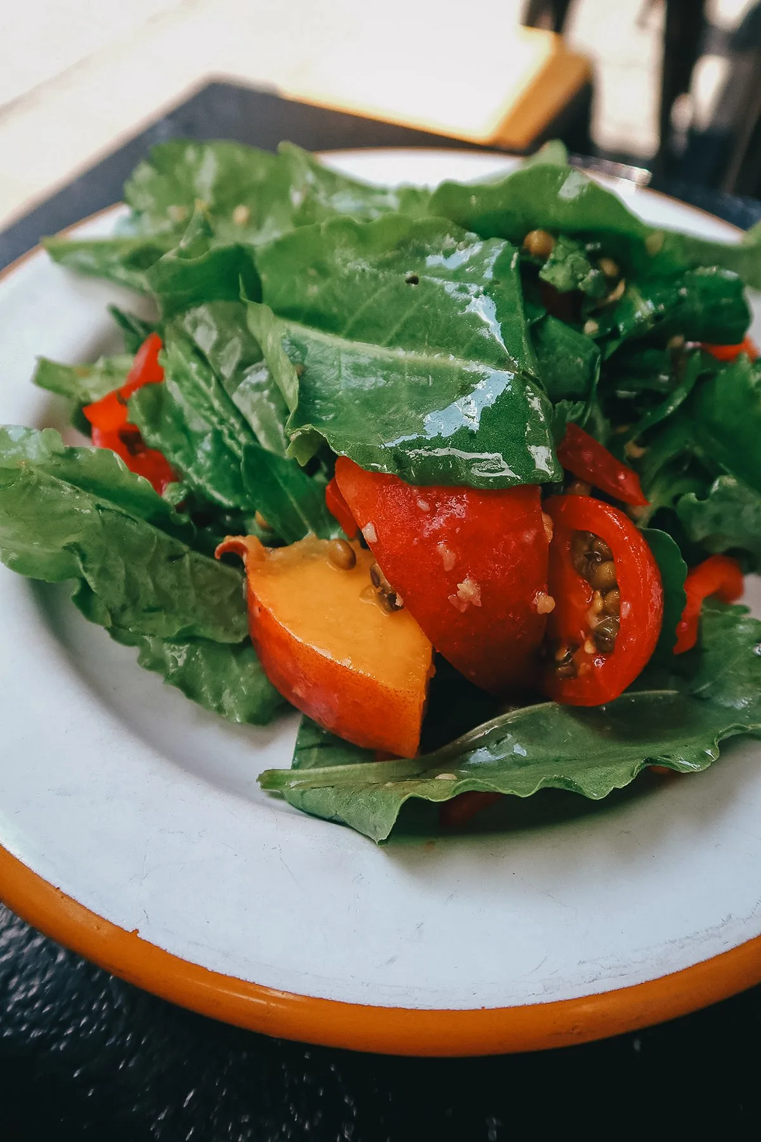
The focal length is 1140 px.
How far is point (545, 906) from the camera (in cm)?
17.3
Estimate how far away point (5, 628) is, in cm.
20.6
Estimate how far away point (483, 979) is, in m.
0.164
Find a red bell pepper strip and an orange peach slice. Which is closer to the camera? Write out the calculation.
Red bell pepper strip: at (120, 425), depth ≈ 24.5 cm
Orange peach slice: at (335, 643), depth ≈ 19.7 cm
Comparison: 19.7 < 24.5
Closer: orange peach slice
